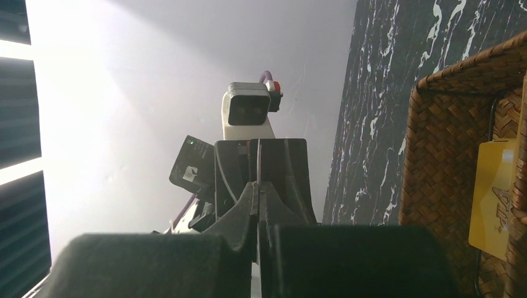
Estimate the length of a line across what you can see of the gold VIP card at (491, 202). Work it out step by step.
Physical size ≈ 8.5 cm
Edge pixels: (486, 252), (499, 141)
Size in pixels = √((499 - 486)² + (252 - 141)²) = 112 px
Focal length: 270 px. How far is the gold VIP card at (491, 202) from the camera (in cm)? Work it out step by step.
Distance from the camera = focal length · physical size / size in pixels = 270 · 8.5 / 112 = 20.5 cm
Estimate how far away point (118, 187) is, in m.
0.90
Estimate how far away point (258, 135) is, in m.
0.30
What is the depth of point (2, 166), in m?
2.03
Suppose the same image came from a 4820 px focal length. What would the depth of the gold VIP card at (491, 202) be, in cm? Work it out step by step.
Distance from the camera = focal length · physical size / size in pixels = 4820 · 8.5 / 112 = 365.8 cm
